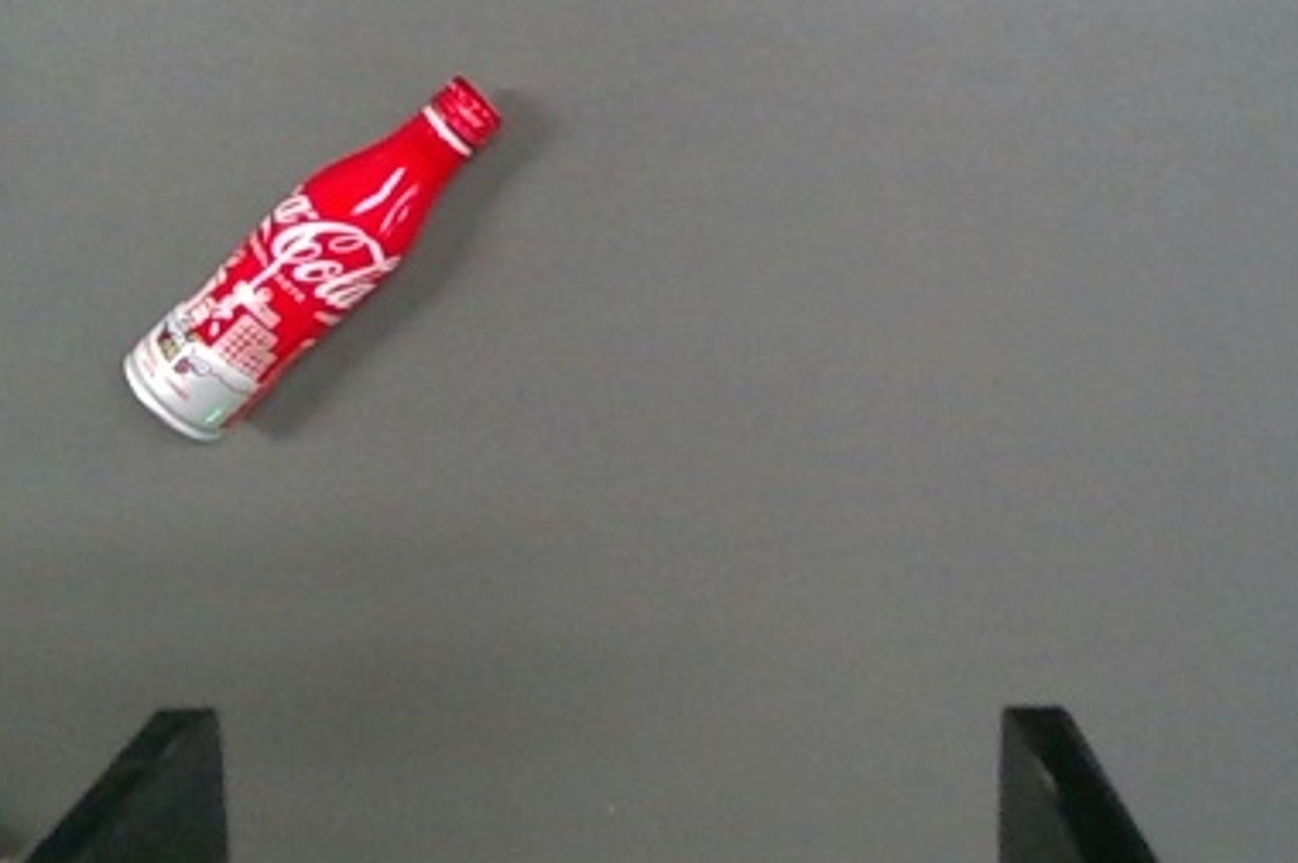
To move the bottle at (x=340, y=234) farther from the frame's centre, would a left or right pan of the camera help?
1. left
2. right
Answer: 2
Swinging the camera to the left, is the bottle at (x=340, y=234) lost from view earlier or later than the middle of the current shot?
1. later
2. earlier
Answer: 1
